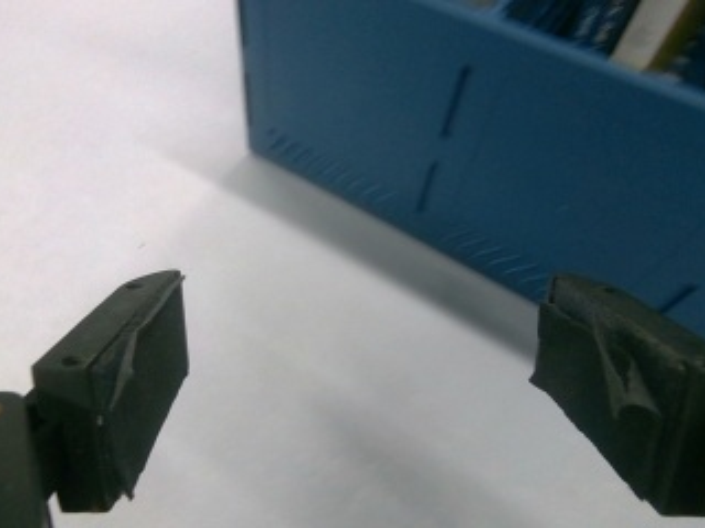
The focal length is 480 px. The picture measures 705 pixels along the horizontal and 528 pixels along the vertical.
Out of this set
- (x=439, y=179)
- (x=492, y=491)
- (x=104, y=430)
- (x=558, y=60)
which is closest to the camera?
(x=104, y=430)

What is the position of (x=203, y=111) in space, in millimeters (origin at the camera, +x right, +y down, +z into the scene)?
(-73, -75, 230)

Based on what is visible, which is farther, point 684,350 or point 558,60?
point 558,60

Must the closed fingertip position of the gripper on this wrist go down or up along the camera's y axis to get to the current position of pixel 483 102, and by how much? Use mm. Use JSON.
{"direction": "up", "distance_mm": 53}

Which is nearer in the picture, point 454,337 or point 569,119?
point 569,119

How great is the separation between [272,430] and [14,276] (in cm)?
11.2

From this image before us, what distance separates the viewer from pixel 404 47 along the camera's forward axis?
0.14m

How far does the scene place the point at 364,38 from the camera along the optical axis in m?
0.15

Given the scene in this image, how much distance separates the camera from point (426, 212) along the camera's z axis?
7.22 inches

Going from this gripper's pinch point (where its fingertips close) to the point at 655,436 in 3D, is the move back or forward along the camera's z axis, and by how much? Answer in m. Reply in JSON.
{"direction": "back", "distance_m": 0.043}

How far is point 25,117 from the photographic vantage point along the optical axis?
0.704ft

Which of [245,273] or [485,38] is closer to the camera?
[485,38]

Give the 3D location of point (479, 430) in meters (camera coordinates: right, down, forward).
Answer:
(0.040, 0.054, 0.157)

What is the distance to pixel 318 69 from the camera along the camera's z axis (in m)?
0.16

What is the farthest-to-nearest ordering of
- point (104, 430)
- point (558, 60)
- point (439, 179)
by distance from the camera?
point (439, 179)
point (558, 60)
point (104, 430)

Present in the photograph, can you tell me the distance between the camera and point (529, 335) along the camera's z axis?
7.06 inches

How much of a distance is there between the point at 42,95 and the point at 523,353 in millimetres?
248

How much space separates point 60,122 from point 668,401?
0.25m

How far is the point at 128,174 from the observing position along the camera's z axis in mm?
201

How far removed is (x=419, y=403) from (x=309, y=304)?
5.2 centimetres

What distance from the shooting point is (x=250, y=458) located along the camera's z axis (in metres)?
0.14

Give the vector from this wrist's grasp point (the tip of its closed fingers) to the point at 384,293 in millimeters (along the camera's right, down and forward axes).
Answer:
(11, 5, 69)

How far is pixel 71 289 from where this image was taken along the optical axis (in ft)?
0.55

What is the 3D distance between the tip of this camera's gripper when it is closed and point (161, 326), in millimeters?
46

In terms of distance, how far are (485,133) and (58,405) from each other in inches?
5.14

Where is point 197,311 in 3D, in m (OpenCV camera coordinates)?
(-0.056, 0.017, 0.168)
